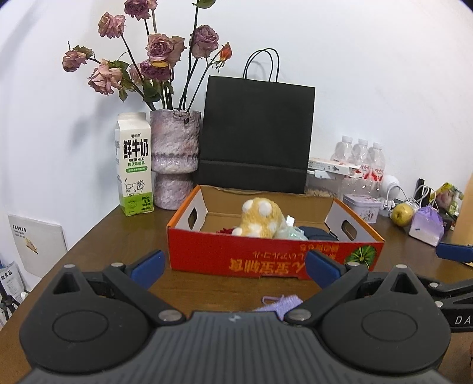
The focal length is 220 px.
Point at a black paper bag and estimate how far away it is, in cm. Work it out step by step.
Position in the image: (255, 136)
Edges: (201, 129), (310, 141)
Apparent size = sqrt((310 - 201)^2 + (141 - 129)^2) = 110 px
True size: about 25.1 cm
Distance = focal length * true size / apparent size = 220 * 25.1 / 110 = 50.2 cm
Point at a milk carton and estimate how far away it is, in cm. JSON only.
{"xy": [135, 164], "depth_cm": 44.6}
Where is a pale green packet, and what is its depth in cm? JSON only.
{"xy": [291, 233], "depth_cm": 32.5}
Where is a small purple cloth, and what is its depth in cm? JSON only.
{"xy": [279, 304], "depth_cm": 24.2}
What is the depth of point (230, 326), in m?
0.054
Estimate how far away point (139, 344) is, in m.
0.044
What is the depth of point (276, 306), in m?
0.240
